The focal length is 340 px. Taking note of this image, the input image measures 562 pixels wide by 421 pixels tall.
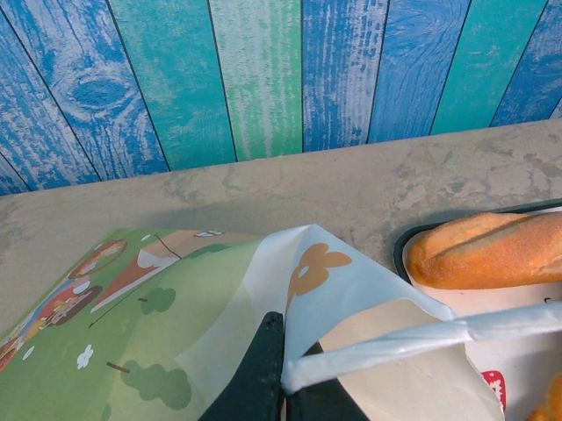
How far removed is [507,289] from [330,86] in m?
0.296

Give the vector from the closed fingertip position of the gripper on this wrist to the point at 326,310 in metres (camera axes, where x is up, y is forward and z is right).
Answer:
(0.008, -0.007, 0.011)

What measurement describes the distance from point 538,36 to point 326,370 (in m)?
0.527

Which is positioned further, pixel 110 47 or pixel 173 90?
pixel 173 90

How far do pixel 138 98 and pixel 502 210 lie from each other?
1.446ft

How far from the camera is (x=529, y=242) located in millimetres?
296

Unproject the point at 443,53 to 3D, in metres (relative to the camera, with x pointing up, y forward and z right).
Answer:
(0.193, 0.414, 0.196)

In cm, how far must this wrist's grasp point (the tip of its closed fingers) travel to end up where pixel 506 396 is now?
27.0

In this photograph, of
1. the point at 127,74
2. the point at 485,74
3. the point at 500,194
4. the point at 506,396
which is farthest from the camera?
the point at 485,74

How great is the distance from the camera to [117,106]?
402 mm

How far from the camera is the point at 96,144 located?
433mm

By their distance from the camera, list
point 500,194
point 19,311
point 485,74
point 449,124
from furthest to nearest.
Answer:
point 449,124 → point 485,74 → point 500,194 → point 19,311

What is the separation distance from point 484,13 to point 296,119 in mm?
246

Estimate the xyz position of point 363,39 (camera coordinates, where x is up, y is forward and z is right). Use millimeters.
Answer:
(196, 390, 93)

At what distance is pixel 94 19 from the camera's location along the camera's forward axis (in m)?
0.335

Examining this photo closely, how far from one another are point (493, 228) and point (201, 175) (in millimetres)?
337

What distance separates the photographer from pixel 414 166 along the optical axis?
1.454ft

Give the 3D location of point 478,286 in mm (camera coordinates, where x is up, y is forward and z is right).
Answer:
(-68, 307, 177)

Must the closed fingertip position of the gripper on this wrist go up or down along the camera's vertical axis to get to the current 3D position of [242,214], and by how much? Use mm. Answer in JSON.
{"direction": "up", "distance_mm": 29}

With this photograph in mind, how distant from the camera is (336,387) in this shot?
57mm

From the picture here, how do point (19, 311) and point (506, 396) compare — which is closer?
point (506, 396)

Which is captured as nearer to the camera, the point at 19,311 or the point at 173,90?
the point at 19,311

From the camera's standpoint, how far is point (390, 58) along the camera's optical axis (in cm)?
41.0

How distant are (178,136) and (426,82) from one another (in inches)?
12.91

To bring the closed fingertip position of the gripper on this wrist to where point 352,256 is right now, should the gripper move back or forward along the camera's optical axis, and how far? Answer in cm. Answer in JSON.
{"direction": "forward", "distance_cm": 1.8}

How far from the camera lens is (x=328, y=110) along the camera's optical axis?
45.0 cm

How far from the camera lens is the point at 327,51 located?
393 mm
